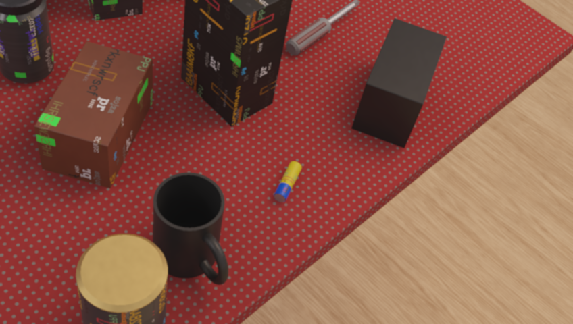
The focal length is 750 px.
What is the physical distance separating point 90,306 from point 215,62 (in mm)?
328

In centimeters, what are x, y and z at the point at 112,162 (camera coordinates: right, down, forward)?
(-17.9, 0.0, 77.5)

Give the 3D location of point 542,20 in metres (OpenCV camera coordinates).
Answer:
(0.369, -0.204, 1.082)

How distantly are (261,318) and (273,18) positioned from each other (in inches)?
39.52

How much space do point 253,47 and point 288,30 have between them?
0.211 metres

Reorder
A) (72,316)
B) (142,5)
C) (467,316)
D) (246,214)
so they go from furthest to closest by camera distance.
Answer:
(467,316)
(142,5)
(246,214)
(72,316)

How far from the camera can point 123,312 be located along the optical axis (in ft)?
1.969

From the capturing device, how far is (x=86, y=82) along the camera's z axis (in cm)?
78.7

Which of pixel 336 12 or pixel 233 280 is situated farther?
pixel 336 12

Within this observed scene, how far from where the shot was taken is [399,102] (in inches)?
33.08

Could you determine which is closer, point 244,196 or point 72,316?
point 72,316

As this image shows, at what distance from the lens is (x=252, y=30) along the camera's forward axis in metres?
0.765

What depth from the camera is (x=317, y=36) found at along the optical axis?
0.968 meters

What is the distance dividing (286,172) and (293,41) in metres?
0.201

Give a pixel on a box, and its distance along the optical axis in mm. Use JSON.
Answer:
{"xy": [95, 114], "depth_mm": 763}

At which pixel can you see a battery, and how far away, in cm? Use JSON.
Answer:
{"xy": [287, 181], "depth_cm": 81.8}

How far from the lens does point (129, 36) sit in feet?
3.086

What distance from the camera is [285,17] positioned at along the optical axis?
79.4cm

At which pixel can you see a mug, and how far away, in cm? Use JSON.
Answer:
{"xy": [190, 210], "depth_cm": 76.1}

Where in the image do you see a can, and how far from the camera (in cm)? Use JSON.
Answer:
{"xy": [122, 281], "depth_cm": 61.1}

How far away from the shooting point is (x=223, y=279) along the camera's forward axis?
696 mm
